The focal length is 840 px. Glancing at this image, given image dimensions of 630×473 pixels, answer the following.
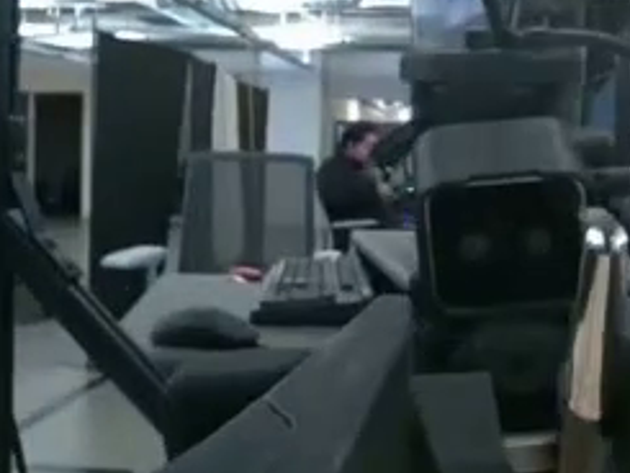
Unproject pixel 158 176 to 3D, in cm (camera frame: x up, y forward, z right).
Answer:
(25.8, 358.9, -63.7)

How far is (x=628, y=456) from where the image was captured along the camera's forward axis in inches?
3.60

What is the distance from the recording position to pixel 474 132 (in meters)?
0.231

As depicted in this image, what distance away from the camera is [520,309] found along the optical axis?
0.223 m

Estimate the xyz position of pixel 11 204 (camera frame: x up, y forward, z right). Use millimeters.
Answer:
(21, 540, -183)

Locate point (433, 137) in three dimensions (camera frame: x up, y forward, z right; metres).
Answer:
(0.028, 0.231, 0.034)

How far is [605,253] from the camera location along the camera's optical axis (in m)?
0.102

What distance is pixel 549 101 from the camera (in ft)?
0.830

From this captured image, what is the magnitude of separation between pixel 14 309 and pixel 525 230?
41.4 centimetres

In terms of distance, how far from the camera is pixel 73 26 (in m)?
4.997

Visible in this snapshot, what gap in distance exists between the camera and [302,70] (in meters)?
4.859

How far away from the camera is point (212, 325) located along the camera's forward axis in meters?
0.940

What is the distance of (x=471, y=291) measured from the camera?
229 millimetres
